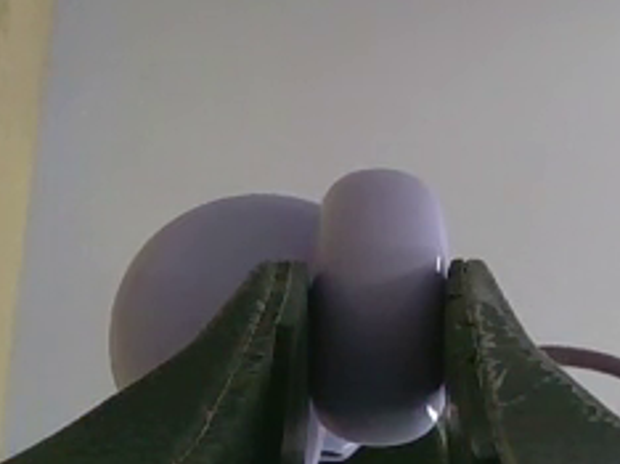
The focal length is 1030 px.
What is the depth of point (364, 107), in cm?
78.4
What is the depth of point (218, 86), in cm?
76.9
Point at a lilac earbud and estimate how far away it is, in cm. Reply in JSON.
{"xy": [380, 258], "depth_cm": 14.1}
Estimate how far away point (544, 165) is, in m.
0.81
